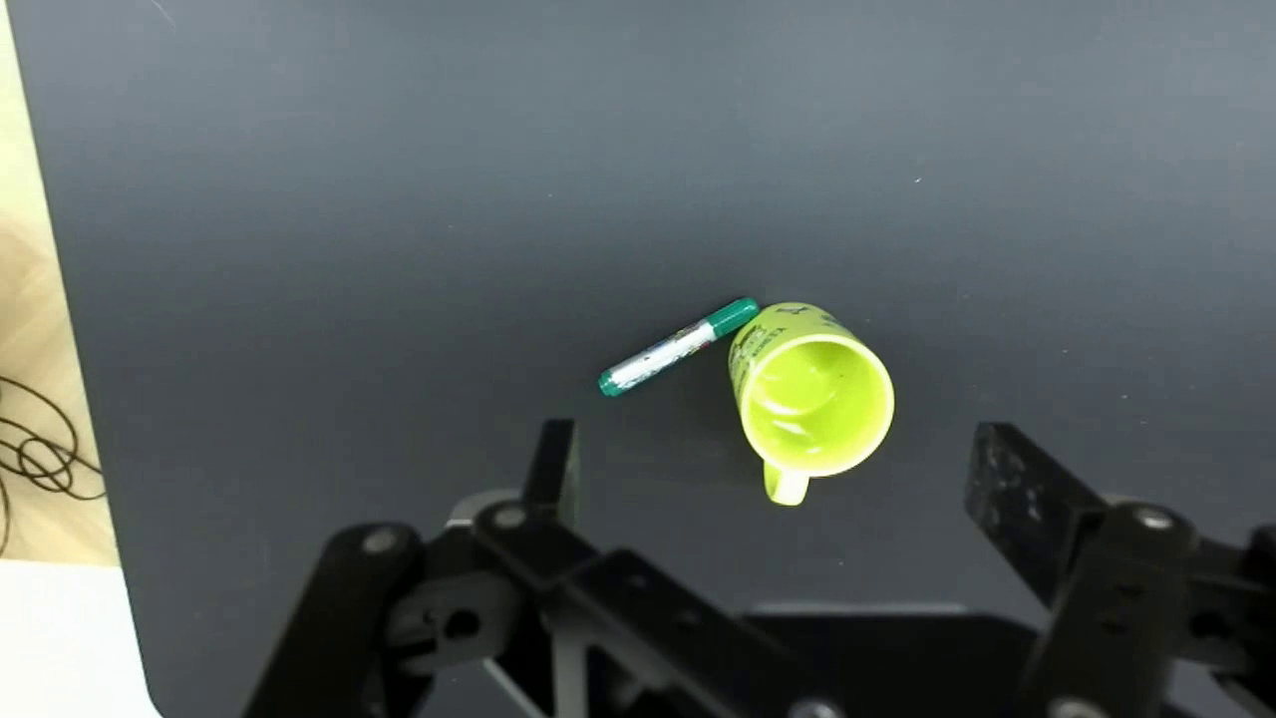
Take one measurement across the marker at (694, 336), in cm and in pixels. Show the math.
True size ~ 12.0 cm
Edges: (600, 389), (756, 302)
Size in pixels = sqrt((756 - 600)**2 + (389 - 302)**2) = 179 px
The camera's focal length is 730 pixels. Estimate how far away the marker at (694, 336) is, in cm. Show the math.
Depth = focal length * true size / size in pixels = 730 * 12.0 / 179 = 48.9 cm
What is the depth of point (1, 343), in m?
0.711
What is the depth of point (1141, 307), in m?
0.494
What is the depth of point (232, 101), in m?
0.475
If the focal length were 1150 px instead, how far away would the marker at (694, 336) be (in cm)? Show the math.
Depth = focal length * true size / size in pixels = 1150 * 12.0 / 179 = 77.1 cm
